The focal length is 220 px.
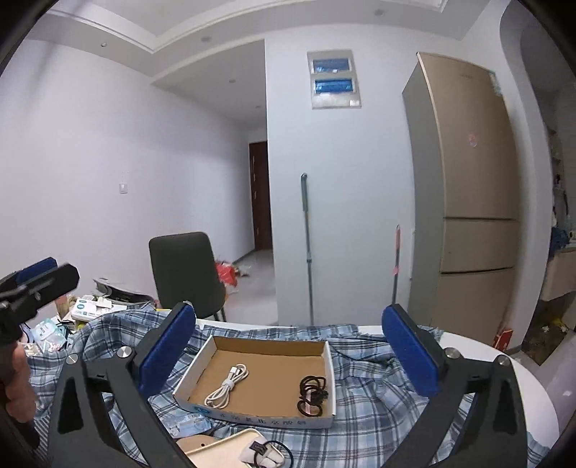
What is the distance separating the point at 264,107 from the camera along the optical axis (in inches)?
116.54

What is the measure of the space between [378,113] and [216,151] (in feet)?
8.287

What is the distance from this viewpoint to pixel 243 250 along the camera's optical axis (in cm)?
400.7

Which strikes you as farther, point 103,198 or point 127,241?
point 127,241

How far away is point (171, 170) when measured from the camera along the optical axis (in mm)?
2128

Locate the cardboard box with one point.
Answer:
[326,364]

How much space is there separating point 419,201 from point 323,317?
1.017 m

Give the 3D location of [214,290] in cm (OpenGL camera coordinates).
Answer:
(-42.7, -29.2, -123.2)

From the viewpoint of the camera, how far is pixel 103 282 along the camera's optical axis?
511 millimetres

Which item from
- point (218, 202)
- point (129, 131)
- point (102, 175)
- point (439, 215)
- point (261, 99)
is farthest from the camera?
point (218, 202)

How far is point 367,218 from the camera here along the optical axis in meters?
1.332

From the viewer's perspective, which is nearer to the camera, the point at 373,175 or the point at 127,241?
the point at 373,175

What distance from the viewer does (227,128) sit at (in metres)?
3.274

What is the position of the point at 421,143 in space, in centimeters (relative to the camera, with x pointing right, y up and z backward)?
(73.6, 53.1, -96.8)

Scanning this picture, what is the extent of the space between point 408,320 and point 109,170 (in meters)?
2.044

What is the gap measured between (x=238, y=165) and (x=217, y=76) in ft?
6.542

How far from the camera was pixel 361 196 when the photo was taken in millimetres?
1318

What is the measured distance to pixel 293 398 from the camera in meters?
0.297
